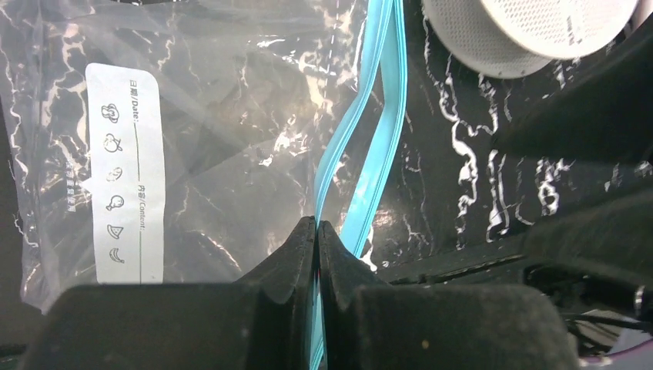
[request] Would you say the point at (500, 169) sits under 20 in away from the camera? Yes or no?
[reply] Yes.
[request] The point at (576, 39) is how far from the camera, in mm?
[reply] 294 mm.
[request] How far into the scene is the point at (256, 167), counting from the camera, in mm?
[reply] 297 mm.
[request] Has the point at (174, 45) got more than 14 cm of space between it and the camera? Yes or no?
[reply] Yes.
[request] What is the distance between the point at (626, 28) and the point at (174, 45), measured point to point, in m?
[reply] 0.496 m.
